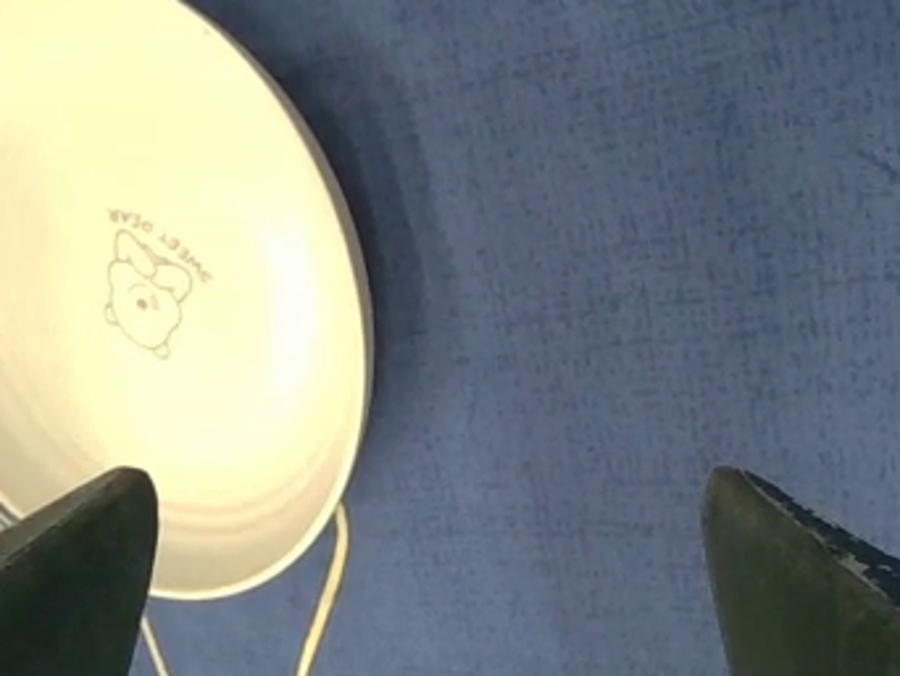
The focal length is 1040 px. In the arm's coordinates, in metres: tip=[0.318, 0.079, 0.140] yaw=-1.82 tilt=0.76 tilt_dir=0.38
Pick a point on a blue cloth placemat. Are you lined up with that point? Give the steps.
Blue cloth placemat: pixel (706, 38)
Where the gripper would land, going straight down: (676, 302)
Gap right in the image: about 0.003 m
Gap up in the image: about 0.062 m
Image right, in the arm's axes = (cos(yaw), sin(yaw)) = (cos(-1.82), sin(-1.82)) = (-0.247, -0.969)
Image up, in the arm's axes = (-sin(yaw), cos(yaw)) = (0.969, -0.247)
Move = gap right * image right + gap up * image up = 0.003 * (-0.247, -0.969) + 0.062 * (0.969, -0.247) = (0.059, -0.018) m
New position = tip + move = (0.318, 0.079) + (0.059, -0.018) = (0.377, 0.061) m
Length of the move = sqrt(0.059^2 + (-0.018)^2) = 0.062 m
Lined up (within 0.02 m)? 0.062 >= 0.02, so no
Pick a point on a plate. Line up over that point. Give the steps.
Plate: pixel (122, 248)
Where the gripper would land, going straight down: (676, 302)
Gap right in the image: about -0.183 m
Gap up in the image: about -0.004 m
Image right, in the arm's axes = (cos(yaw), sin(yaw)) = (cos(-1.82), sin(-1.82)) = (-0.247, -0.969)
Image up, in the arm's axes = (-sin(yaw), cos(yaw)) = (0.969, -0.247)
Move = gap right * image right + gap up * image up = -0.183 * (-0.247, -0.969) + (-0.004) * (0.969, -0.247) = (0.041, 0.178) m
New position = tip + move = (0.318, 0.079) + (0.041, 0.178) = (0.359, 0.257) m
Length of the move = sqrt(0.041^2 + 0.178^2) = 0.183 m
Lined up to begin with (within 0.02 m)? 0.183 >= 0.02, so no
